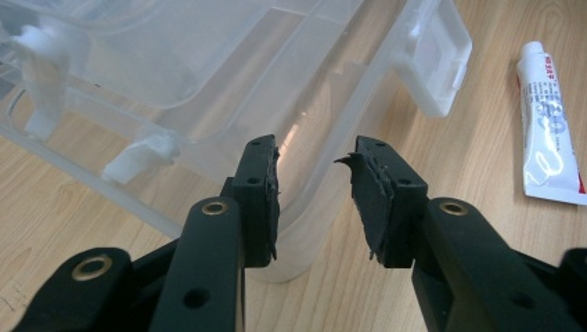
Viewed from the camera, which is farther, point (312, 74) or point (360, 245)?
point (312, 74)

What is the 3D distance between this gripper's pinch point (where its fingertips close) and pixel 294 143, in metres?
0.12

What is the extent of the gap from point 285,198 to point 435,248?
0.15 metres

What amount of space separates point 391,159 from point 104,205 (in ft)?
0.74

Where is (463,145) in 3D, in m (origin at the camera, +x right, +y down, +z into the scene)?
(0.124, -0.015, 0.219)

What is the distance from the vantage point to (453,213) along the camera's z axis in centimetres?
7.2

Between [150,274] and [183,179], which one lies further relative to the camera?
[183,179]

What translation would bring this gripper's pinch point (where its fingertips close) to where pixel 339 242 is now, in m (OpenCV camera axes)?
(0.020, 0.048, 0.082)

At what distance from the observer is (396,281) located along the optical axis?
178 mm

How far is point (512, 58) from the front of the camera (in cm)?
25.5

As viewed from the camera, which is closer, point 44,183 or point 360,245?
point 360,245

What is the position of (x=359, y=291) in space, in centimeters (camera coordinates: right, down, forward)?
(3.9, 7.4, 17.8)

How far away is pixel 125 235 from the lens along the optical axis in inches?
8.51

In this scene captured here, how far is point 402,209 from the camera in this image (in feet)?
0.26

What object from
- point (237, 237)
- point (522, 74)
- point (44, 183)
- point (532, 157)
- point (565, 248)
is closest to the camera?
point (237, 237)

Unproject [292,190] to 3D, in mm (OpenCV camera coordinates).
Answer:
(-1, 17, 217)

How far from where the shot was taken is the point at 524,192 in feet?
0.64

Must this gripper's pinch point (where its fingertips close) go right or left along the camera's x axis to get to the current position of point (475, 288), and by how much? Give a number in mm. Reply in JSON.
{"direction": "right", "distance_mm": 21}

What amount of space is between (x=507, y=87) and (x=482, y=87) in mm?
19

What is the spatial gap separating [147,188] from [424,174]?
206mm

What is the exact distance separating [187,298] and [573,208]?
0.775ft

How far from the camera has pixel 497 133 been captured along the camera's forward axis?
0.723ft

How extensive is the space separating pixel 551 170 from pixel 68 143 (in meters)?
0.38

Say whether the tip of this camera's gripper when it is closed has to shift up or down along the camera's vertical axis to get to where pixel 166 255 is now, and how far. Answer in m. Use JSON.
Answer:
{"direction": "down", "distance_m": 0.019}

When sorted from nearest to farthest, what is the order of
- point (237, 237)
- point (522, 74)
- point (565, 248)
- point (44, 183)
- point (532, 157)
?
1. point (237, 237)
2. point (565, 248)
3. point (532, 157)
4. point (522, 74)
5. point (44, 183)

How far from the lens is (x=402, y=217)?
3.12 inches

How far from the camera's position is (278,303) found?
18.0 cm
